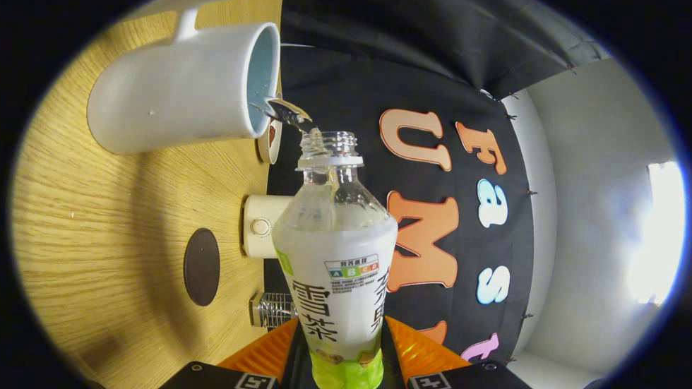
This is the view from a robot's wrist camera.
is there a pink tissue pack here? Nope.
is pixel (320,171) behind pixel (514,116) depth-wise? Nope.
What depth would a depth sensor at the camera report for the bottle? The depth at the bottle is 8.0 cm.
